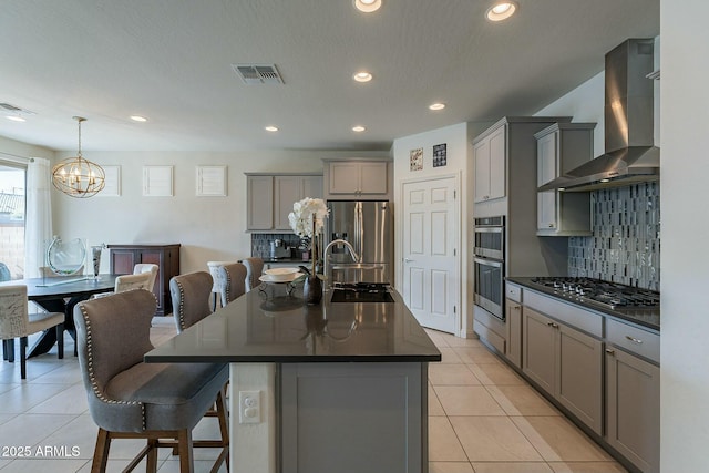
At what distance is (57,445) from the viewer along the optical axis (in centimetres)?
199

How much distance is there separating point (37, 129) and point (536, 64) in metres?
6.07

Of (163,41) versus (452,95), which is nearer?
(163,41)

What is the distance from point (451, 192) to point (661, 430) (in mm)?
3074

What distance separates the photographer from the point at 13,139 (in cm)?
479

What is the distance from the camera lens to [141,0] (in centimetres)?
188

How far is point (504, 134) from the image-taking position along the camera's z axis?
3111mm

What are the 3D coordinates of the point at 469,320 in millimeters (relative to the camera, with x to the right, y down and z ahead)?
(1431, 1051, 3975)

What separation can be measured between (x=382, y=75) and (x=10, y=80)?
3363mm

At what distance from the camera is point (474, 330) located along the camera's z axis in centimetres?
391

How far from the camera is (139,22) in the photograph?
208 cm

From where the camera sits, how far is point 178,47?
2346 millimetres

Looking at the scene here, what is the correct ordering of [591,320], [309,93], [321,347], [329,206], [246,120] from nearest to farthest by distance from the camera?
[321,347]
[591,320]
[309,93]
[246,120]
[329,206]

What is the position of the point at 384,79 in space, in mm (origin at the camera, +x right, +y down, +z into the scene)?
(273, -1411, 2857)

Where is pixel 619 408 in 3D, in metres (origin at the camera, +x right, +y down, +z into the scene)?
(1.46, 0.95, 1.76)

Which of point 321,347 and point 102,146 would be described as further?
point 102,146

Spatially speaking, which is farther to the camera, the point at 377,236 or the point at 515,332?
the point at 377,236

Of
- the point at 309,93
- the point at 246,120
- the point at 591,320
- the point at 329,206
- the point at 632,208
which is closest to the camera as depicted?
the point at 591,320

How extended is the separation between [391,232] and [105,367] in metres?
3.76

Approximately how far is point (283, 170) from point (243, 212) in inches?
40.1

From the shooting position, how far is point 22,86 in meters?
3.03

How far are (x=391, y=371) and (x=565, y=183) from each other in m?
2.08

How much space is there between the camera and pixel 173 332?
4.22 meters
